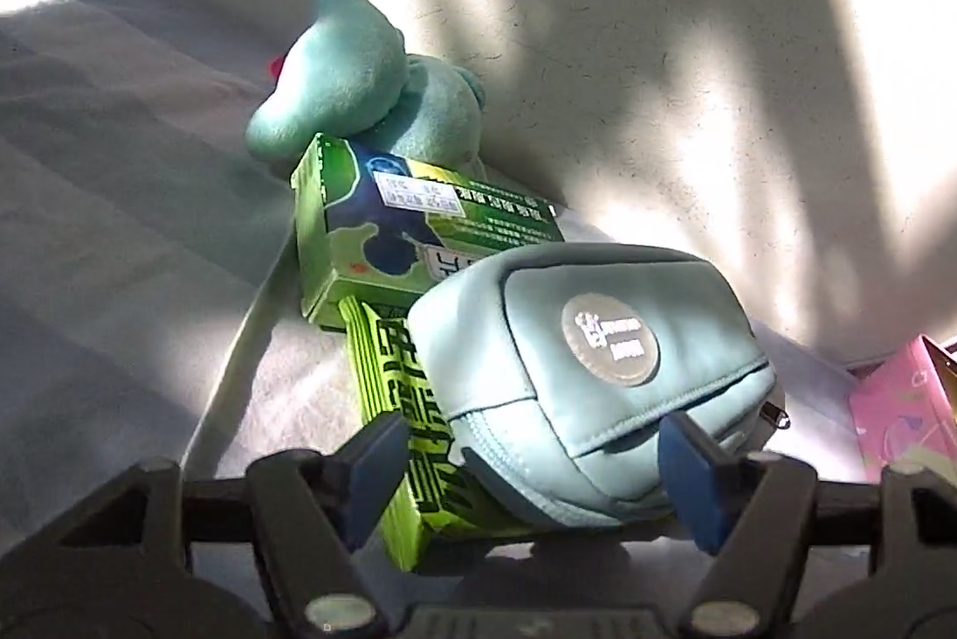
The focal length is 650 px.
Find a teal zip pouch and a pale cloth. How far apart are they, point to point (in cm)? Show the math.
Teal zip pouch: at (592, 359), depth ≈ 19.7 cm
Pale cloth: at (24, 202), depth ≈ 18.5 cm
Gap across the image ≈ 21.1 cm
Depth gap = 19.7 - 18.5 = 1.2 cm
Distance = √(gap across the image² + depth gap²) = √(21.1² + 1.2²) = 21.1 cm
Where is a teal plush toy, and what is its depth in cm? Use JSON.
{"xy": [365, 79], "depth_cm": 25.5}
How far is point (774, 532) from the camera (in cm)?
7.6
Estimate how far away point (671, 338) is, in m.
0.25
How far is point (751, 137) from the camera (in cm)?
36.0
